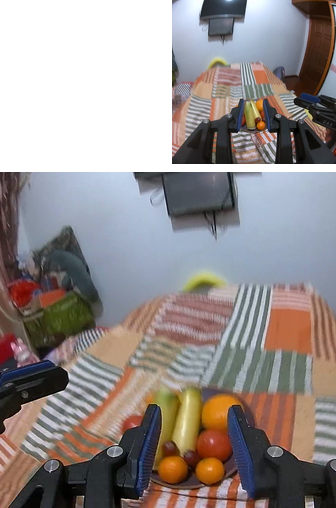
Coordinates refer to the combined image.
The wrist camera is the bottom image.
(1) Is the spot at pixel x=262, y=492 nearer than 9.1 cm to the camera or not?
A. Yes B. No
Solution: A.
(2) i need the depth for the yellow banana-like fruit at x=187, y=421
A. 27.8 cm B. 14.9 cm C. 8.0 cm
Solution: A.
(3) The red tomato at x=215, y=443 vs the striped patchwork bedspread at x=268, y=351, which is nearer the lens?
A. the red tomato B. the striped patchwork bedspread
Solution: A.
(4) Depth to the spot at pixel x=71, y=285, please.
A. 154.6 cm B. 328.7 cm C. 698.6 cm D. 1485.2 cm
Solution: A.
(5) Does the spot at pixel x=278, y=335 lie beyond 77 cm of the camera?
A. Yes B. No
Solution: B.
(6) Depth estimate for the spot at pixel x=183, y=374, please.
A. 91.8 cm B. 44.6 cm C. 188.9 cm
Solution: B.
